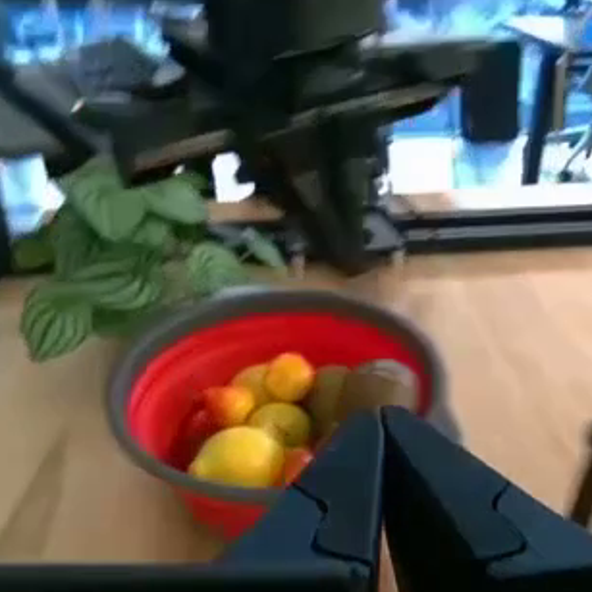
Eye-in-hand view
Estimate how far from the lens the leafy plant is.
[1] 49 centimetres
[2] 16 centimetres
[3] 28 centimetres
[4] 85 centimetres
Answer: [1]
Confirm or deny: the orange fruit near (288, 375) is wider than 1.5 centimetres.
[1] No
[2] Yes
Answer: [2]
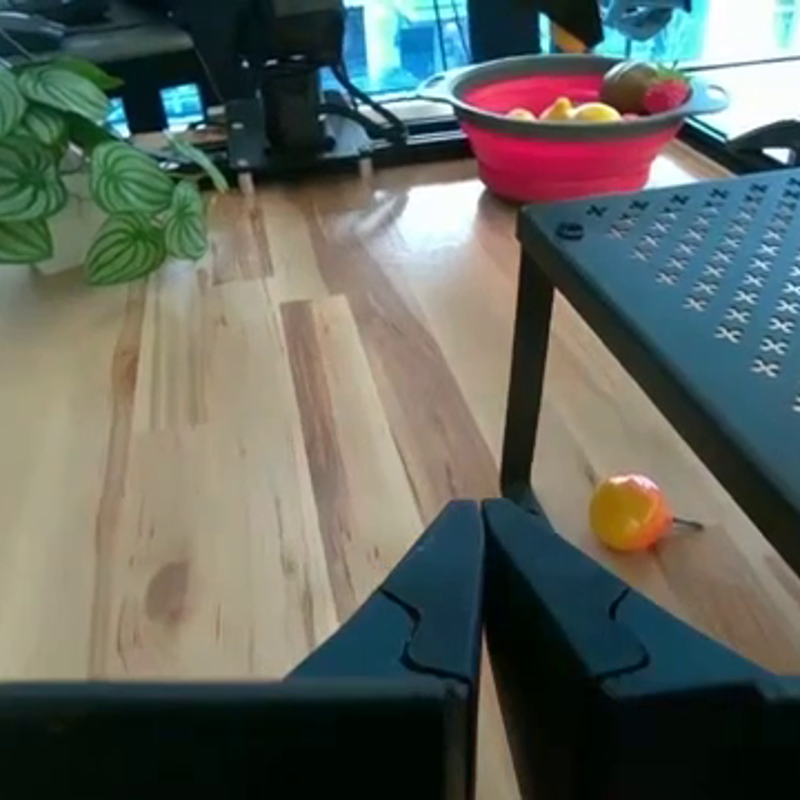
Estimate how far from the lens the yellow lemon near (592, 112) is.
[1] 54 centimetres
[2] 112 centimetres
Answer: [1]
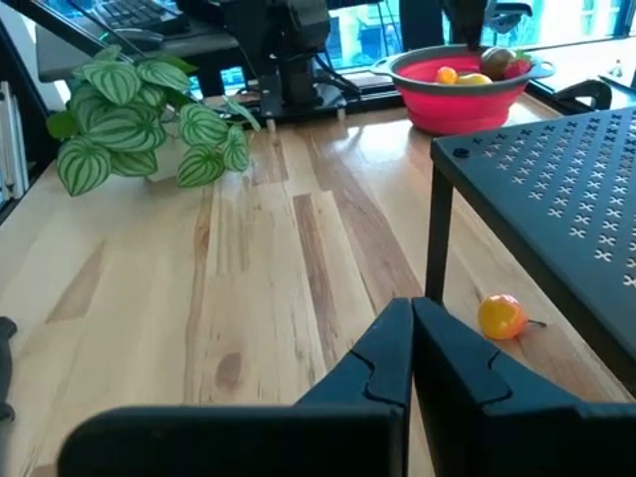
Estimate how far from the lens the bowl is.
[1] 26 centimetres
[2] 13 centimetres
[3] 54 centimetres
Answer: [3]
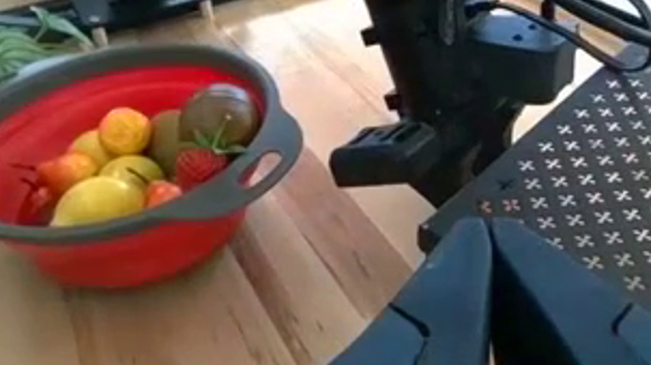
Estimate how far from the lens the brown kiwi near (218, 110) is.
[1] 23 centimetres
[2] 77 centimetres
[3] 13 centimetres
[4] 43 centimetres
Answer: [4]
